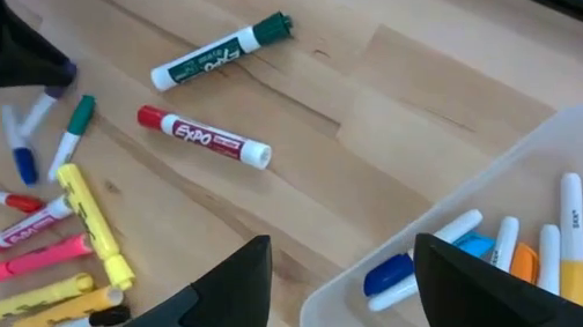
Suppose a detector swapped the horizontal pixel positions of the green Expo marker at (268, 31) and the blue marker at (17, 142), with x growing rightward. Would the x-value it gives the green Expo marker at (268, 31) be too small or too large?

too small

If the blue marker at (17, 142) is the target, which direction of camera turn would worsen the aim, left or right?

right

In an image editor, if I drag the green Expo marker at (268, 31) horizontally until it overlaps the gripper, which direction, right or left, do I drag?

right

